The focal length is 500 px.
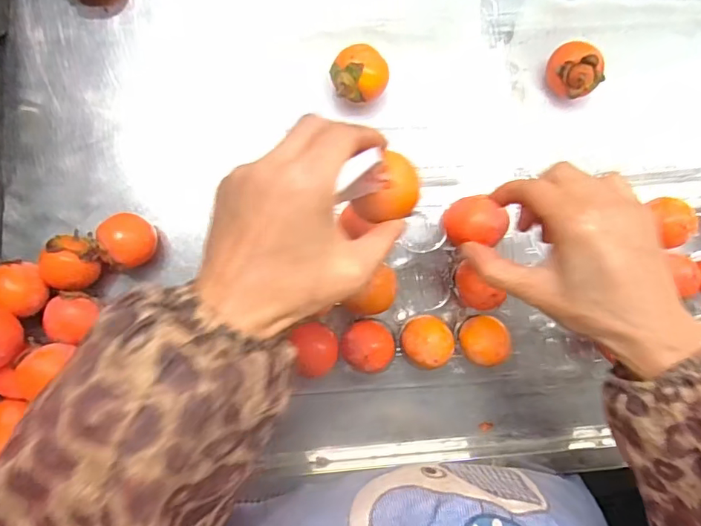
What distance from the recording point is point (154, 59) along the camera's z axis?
40.5 centimetres

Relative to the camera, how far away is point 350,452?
42.5 cm

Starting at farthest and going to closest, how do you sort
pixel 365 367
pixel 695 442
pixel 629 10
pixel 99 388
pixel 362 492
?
1. pixel 629 10
2. pixel 365 367
3. pixel 362 492
4. pixel 695 442
5. pixel 99 388

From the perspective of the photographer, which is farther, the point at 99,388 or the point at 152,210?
the point at 152,210

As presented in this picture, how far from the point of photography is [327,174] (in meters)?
0.236

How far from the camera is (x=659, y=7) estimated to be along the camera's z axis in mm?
408

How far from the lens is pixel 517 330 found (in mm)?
435

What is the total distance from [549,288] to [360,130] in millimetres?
140

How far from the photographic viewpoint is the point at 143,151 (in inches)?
16.16

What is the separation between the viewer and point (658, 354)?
26.0cm

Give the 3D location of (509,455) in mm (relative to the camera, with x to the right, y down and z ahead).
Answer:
(131, 158, 411)

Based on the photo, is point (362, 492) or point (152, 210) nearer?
point (362, 492)

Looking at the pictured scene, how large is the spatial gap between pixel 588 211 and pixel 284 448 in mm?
291

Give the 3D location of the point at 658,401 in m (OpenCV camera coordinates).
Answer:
(0.160, 0.072, 0.260)

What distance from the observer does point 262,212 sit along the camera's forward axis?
0.232 m

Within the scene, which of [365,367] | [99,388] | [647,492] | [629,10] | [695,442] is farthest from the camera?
[629,10]

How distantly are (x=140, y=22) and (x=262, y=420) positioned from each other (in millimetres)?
344

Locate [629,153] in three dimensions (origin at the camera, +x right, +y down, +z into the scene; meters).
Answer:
(0.234, -0.092, 0.420)

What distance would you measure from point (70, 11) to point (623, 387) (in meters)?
0.476

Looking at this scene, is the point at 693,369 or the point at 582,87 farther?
the point at 582,87

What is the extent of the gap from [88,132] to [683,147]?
503 millimetres

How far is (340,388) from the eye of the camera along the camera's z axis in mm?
419

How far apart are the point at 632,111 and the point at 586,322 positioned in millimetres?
240
